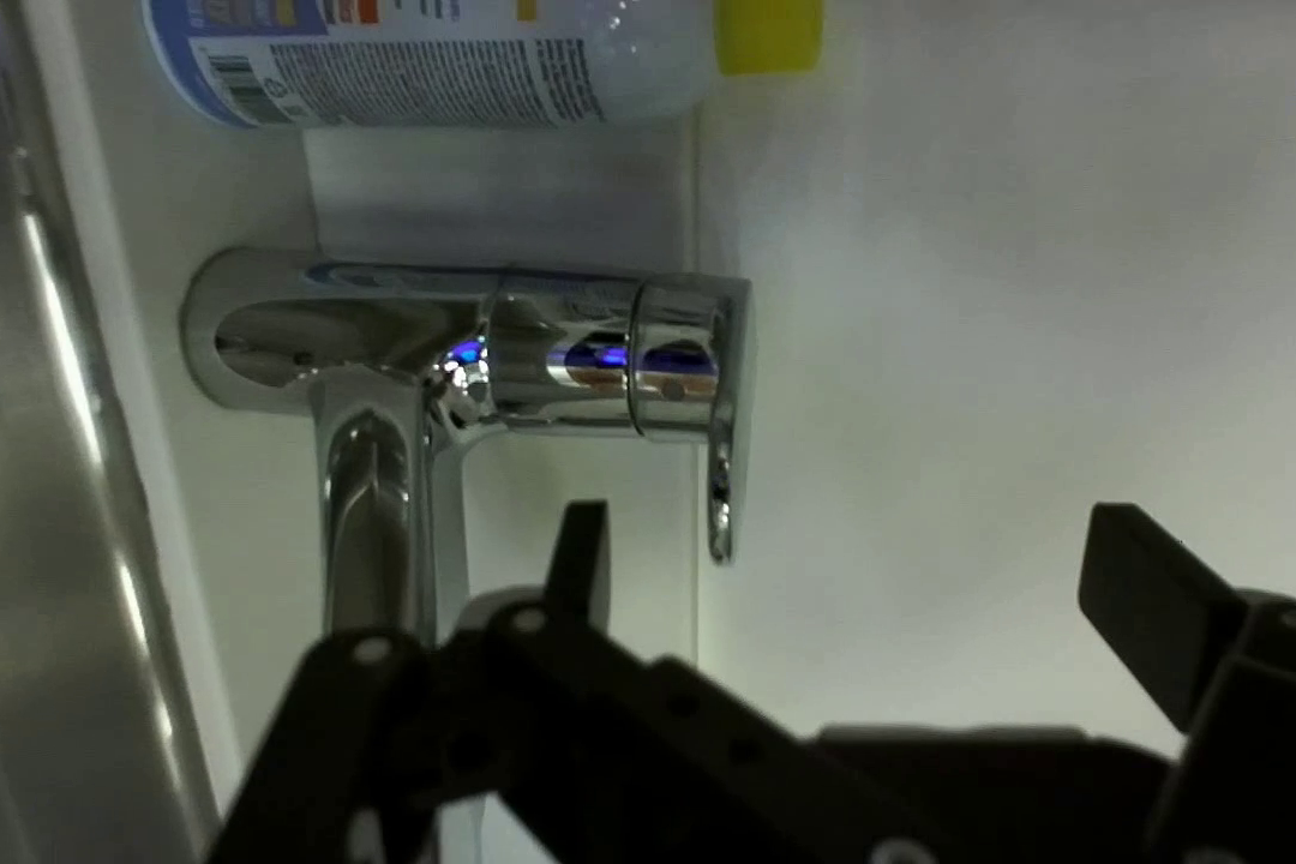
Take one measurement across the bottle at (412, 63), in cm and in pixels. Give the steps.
True span ~ 20.0 cm
Edges: (162, 63), (815, 63)
Span in the image = 815 - 162 = 653 px
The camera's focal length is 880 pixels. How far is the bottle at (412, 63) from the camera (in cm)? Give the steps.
Depth = focal length * true span / span in the image = 880 * 20.0 / 653 = 27.0 cm
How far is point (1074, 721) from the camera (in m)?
0.38
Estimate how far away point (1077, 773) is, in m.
0.09
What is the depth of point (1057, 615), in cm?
36.8
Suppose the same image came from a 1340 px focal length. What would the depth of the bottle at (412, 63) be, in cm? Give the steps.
Depth = focal length * true span / span in the image = 1340 * 20.0 / 653 = 41.0 cm
